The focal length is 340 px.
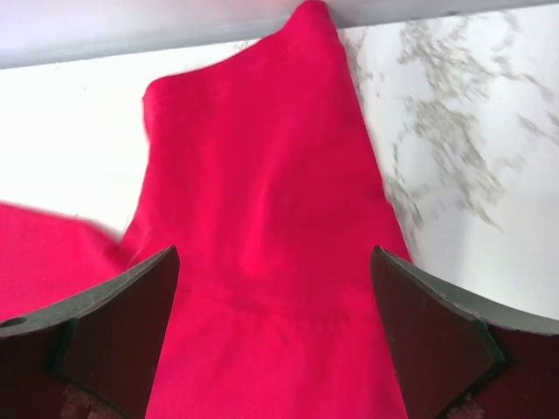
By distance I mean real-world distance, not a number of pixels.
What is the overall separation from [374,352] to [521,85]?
15.6 cm

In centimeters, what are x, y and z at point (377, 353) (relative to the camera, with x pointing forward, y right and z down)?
(18.2, 5.4, 7.7)

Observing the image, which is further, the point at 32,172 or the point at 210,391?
the point at 32,172

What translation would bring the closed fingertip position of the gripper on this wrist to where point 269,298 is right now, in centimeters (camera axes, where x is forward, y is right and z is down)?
(5.8, -0.3, 3.3)

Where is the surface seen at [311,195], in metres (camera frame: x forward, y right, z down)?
(0.198, 0.019, -0.009)

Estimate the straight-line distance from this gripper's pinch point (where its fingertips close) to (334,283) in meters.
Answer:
0.060

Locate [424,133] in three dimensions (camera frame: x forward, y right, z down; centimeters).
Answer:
(18.4, 7.9, -4.2)

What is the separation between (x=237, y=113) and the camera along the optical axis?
216mm

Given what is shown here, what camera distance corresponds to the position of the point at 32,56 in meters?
0.298

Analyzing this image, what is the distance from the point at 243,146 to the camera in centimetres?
21.4

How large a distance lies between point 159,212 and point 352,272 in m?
0.131

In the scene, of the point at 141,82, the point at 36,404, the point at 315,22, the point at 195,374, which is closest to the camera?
the point at 36,404

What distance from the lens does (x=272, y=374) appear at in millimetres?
203

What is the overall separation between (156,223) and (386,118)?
0.520 feet

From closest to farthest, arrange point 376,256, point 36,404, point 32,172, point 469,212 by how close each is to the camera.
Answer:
point 36,404 → point 376,256 → point 469,212 → point 32,172

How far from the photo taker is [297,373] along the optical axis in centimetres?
19.8

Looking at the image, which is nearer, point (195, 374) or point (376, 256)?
point (376, 256)

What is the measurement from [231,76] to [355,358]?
0.187m

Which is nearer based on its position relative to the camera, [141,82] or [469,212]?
[469,212]

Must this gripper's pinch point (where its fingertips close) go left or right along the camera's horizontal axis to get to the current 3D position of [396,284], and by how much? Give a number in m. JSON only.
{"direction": "right", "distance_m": 0.044}

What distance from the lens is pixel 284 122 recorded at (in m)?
0.204

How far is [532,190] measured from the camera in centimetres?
16.5

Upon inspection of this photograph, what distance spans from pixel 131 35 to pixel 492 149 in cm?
25.0

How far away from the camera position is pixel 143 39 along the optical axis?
0.251 meters

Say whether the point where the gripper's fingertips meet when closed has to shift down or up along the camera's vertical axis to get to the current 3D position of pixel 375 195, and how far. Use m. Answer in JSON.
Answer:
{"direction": "up", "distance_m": 0.029}

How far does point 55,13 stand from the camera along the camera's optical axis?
0.754ft
